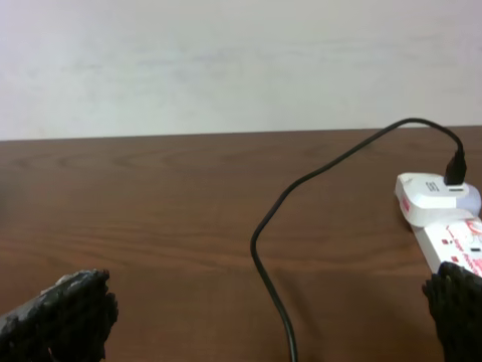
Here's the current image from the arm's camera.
Question: Should someone push the white adapter leftward, as the camera sees it, to bring it within the gripper's reach?
Answer: Yes

Question: Coming at the socket from the side nearest the gripper: is that from the left or right in the image?
Answer: Left

